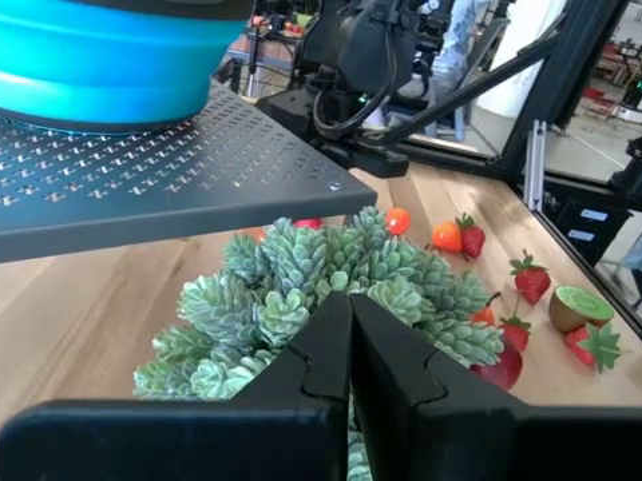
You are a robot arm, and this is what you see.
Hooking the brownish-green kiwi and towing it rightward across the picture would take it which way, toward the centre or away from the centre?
away from the centre
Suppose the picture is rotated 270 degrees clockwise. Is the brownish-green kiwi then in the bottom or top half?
top
